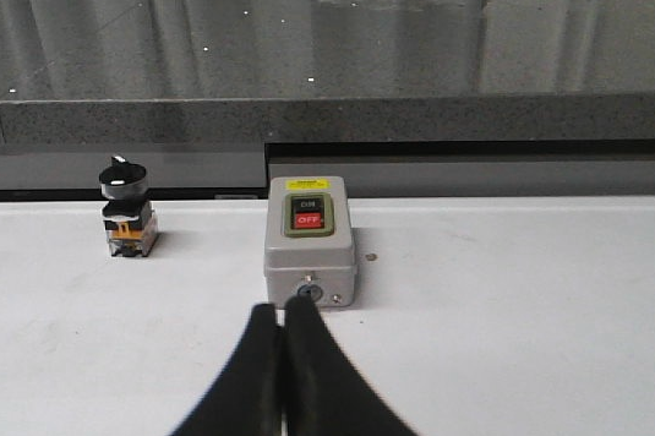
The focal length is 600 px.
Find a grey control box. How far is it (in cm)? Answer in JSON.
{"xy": [310, 245], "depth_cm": 37.8}
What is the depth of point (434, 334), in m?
0.372
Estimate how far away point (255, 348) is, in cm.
9.2
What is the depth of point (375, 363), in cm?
35.3
